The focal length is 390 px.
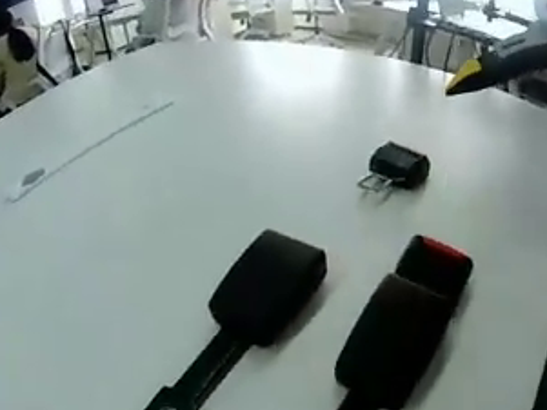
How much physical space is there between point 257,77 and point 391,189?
0.40 meters

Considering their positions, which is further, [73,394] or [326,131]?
[326,131]

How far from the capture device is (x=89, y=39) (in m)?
3.13

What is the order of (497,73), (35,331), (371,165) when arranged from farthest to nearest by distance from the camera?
(371,165), (497,73), (35,331)

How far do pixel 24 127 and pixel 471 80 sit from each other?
708 millimetres

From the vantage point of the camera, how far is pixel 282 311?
0.23 meters

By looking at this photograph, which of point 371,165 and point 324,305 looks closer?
point 324,305

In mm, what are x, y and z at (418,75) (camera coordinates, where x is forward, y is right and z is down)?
(707, 281, -276)

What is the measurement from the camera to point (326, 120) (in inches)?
19.21

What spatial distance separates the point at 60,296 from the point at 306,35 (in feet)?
13.72

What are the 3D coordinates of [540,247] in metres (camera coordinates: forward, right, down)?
(0.294, 0.245, 0.021)

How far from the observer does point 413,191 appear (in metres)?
0.35

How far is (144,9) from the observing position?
2.51 m

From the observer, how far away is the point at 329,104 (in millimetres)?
539

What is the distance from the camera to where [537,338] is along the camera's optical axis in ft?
0.72

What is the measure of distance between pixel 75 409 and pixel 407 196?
322 mm

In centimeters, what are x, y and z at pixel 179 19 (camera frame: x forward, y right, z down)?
(251.7, -64.6, -139.6)

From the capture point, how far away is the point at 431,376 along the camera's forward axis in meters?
0.20

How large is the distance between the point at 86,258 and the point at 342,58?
2.206 ft

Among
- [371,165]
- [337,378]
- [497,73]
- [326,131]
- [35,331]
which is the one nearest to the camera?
[337,378]

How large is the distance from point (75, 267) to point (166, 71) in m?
0.58

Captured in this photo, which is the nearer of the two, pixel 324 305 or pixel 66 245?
pixel 324 305

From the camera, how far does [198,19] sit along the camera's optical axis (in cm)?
258.3
